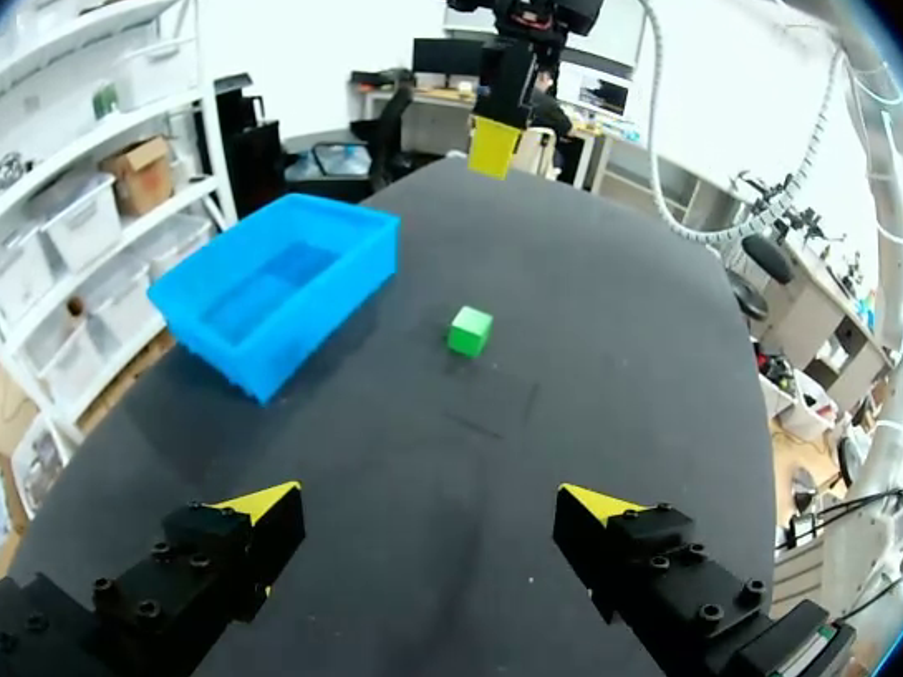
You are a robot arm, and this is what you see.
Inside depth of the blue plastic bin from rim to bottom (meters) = 0.07 metres
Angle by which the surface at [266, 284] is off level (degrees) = 3°
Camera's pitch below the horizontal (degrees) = 45°
